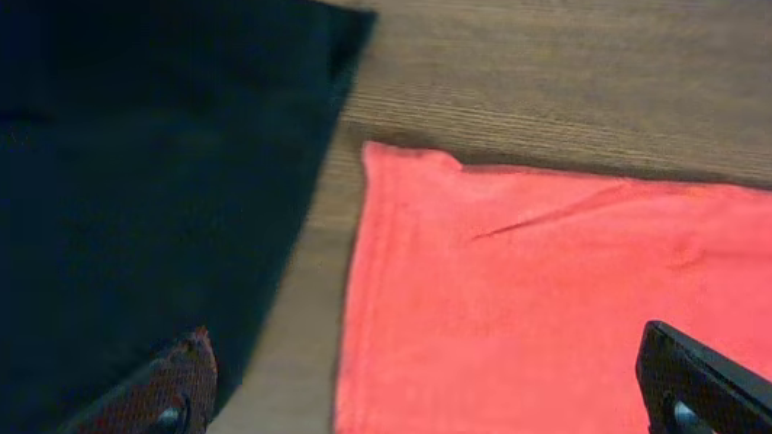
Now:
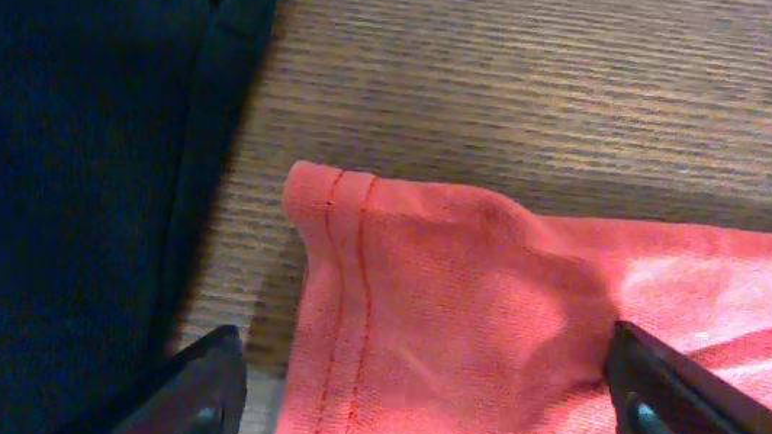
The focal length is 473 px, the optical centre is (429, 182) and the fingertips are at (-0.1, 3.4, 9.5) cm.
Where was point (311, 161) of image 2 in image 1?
[372, 141]
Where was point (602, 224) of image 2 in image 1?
[486, 166]
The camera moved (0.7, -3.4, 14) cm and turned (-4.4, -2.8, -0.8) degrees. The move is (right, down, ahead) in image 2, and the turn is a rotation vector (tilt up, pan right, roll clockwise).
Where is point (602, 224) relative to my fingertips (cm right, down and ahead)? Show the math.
Match in image 1: (486, 166)
Lens distortion: small
Corrected for the turn = (486, 166) rotated by (4.4, 2.8, 0.8) degrees = (510, 130)
Parallax in y = 130 − 224 = -94 px
Pixels from centre = 130 − 182 = -52 px
Depth = (focal length × move down − pixels from centre × move ahead) / parallax = (473 × (-3.4) − (-52) × 14) / (-94) = (-1608.2 − (-728)) / (-94) = -880.2 / (-94) = 9.4 cm
Right of the camera = (x − centre x) × depth / focal length = (602 − 429) × 9.4 / 473 = 3.4 cm
Down from the camera = (y − centre y) × depth / focal length = (224 − 182) × 9.4 / 473 = 0.8 cm
From the fingertips = (right, down, depth) − fingertips = (3.4, 0.8, 9.4) − (-0.1, 3.4, 9.5) = (3.5, -2.6, -0.1) cm
Is that point where the fingertips would close? no
